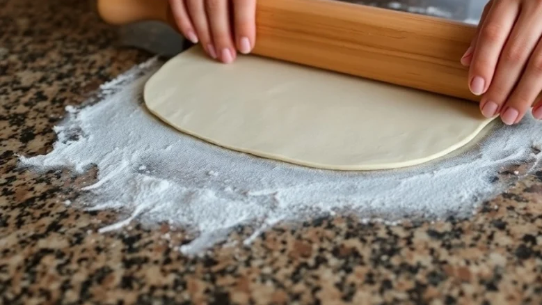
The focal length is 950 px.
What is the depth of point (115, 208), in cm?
56.5
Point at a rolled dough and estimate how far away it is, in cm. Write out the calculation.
Position in the image: (306, 112)
Edges: (144, 90), (474, 135)
Size in pixels = sqrt((474 - 144)**2 + (135 - 90)**2) = 333 px
Physical size ~ 23.0 cm
Distance = focal length * physical size / size in pixels = 950 * 23.0 / 333 = 65.6 cm
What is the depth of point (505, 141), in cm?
62.8
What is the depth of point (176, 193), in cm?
57.7
